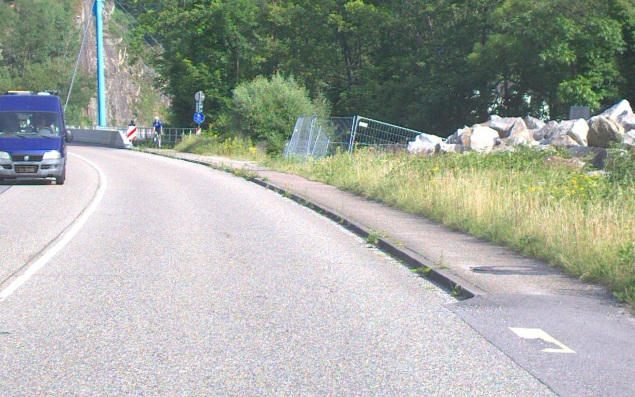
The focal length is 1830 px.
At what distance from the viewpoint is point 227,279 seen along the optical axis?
1900 cm

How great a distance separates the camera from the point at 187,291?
17527 millimetres

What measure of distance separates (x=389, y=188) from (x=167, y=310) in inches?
832

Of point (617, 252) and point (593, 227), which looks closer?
point (617, 252)

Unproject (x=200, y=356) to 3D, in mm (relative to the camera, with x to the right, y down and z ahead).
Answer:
(-801, 1073, 12593)

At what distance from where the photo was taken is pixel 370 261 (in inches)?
846

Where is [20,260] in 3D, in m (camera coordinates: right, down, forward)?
(-3.49, 0.72, 21.44)

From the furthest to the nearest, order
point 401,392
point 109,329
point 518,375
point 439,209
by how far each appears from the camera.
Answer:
point 439,209 → point 109,329 → point 518,375 → point 401,392

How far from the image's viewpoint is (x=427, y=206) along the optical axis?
104 feet

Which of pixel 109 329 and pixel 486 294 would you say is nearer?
pixel 109 329

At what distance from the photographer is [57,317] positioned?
15.2 meters

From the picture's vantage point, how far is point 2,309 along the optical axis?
15.8m

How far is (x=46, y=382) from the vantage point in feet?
36.9

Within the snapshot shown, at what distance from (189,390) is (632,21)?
63969 millimetres

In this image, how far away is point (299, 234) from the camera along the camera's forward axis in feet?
87.0

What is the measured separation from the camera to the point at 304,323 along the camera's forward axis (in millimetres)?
14767

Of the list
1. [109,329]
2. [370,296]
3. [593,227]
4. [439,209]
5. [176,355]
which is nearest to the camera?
[176,355]

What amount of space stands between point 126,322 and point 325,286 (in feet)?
12.7

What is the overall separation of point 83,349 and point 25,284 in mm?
5339

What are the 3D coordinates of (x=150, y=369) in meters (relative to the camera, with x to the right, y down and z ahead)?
(-1.09, 1.11, 11.98)

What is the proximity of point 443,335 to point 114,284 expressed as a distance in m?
5.25

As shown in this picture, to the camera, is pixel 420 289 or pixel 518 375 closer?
pixel 518 375

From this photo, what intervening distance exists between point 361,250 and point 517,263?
3.68 meters
